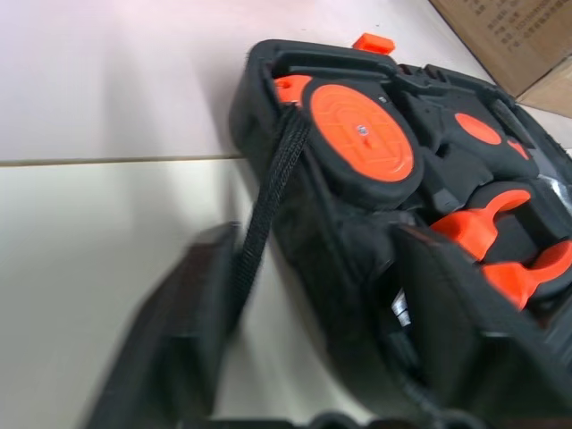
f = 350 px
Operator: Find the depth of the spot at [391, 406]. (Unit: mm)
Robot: 89 millimeters
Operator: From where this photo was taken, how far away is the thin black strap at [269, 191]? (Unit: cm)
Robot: 10.1 centimeters
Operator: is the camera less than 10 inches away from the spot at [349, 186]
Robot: Yep
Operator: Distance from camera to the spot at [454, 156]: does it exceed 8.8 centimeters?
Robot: Yep
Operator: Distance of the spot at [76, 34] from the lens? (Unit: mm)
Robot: 126 millimeters
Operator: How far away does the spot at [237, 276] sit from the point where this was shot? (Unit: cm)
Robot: 10.1 centimeters
